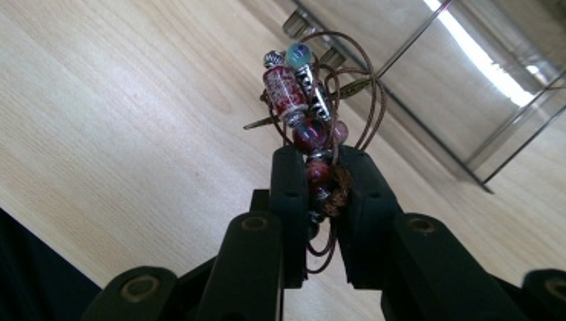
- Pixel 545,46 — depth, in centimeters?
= 17.4
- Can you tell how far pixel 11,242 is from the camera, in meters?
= 0.220
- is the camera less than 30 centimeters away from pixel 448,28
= yep
